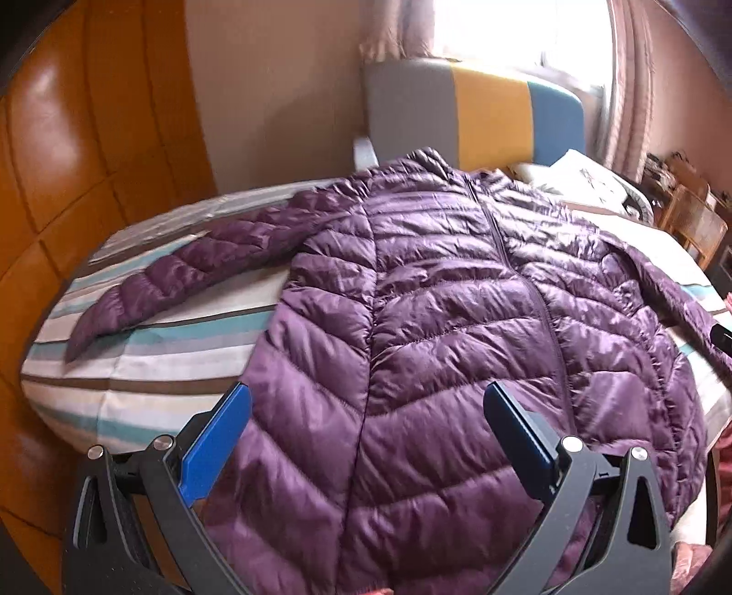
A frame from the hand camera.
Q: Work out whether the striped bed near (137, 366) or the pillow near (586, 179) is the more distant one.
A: The more distant is the pillow.
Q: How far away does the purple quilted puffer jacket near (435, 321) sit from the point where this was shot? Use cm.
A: The purple quilted puffer jacket near (435, 321) sits about 21 cm away.
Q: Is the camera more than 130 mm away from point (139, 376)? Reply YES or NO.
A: YES
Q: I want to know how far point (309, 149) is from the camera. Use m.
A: It's about 1.22 m away.
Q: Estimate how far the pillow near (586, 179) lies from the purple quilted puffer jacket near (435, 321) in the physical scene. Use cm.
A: Roughly 89 cm in a straight line.
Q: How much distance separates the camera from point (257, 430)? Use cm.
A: About 16 cm from the camera.
